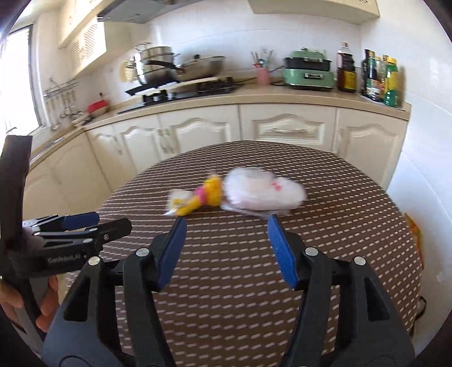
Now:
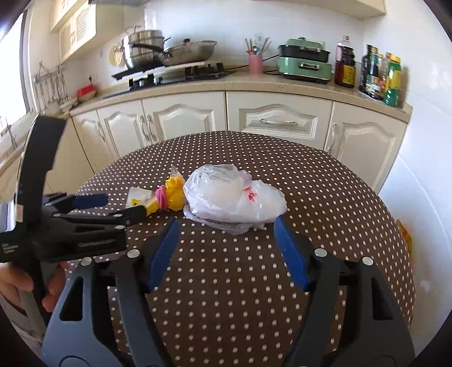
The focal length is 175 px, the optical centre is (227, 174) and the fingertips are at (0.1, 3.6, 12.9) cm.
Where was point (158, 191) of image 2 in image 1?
[198, 190]
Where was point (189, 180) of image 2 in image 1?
[226, 179]
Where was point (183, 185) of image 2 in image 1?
[220, 184]
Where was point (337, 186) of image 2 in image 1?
[347, 184]
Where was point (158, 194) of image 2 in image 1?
[199, 193]
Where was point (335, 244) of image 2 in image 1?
[346, 236]
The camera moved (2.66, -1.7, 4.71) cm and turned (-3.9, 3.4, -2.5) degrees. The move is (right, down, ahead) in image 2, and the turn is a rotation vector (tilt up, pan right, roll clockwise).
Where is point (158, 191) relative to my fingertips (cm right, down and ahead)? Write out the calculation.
Match in image 1: (198, 190)
Lens distortion: too large to triangulate
Depth ≈ 20.8 cm
Right of the camera ≈ -8.7 cm
Down from the camera ≈ 2.2 cm
From the fingertips = (right, down, depth) − fingertips = (-8.7, 2.2, 20.8) − (0.1, 3.6, 12.9) = (-8.8, -1.4, 7.9) cm
If I closed now, would that point be between the fingertips? no
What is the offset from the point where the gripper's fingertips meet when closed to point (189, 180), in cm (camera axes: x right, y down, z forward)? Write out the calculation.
Match in image 1: (226, 179)
Lens distortion: small
With the camera's turn undone = (226, 179) rotated by (3.9, -3.4, 2.5) degrees = (216, 167)
Parallax in x = 216 − 189 = 27 px
Pixels from centre = 216 − 227 = -11 px
Depth = (focal length × move right − pixels from centre × move ahead) / parallax = (175 × 2.66 − (-11) × 4.71) / 27 = (465.5 − (-51.81)) / 27 = 517.31 / 27 = 19.2 cm
Right of the camera = (x − centre x) × depth / focal length = (189 − 227) × 19.2 / 175 = -4.2 cm
Down from the camera = (y − centre y) × depth / focal length = (180 − 174) × 19.2 / 175 = 0.7 cm
From the fingertips = (right, down, depth) − fingertips = (-4.2, 0.7, 19.2) − (0.1, 3.6, 12.9) = (-4.3, -2.9, 6.3) cm
If I closed now, would that point be between the fingertips? no
